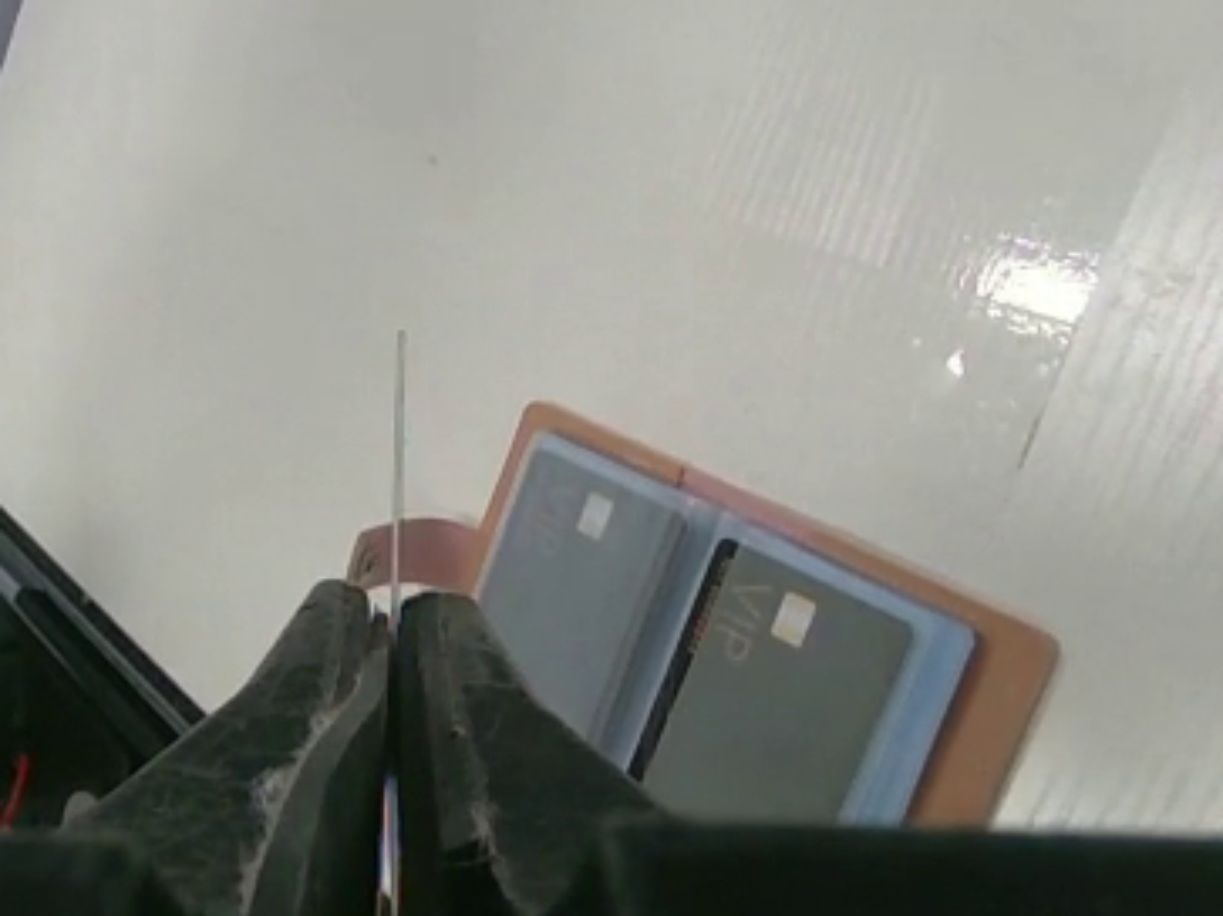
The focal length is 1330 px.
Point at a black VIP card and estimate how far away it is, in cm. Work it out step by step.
Pixel: (786, 668)
Opposite edges: (670, 662), (871, 740)
Size in the image = sqrt((871 - 670)^2 + (740 - 662)^2) = 216 px
Physical size: about 5.2 cm
Depth = focal length * physical size / size in the image = 1330 * 5.2 / 216 = 32.0 cm
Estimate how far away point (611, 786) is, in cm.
8.5
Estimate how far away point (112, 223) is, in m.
0.58
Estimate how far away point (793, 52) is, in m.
0.34
